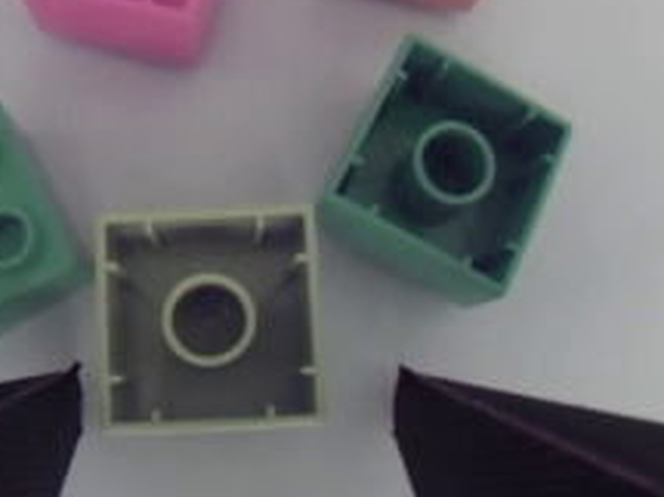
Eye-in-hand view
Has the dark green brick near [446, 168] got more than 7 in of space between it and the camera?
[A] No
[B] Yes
[A] No
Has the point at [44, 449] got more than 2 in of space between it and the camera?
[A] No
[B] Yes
[B] Yes
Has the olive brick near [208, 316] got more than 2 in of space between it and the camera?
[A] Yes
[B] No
[A] Yes
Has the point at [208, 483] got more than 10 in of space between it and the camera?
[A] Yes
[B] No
[B] No
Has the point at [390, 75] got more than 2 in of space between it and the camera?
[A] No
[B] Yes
[B] Yes
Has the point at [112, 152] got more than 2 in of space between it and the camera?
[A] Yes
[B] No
[A] Yes
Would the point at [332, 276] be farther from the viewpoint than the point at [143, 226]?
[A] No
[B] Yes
[B] Yes
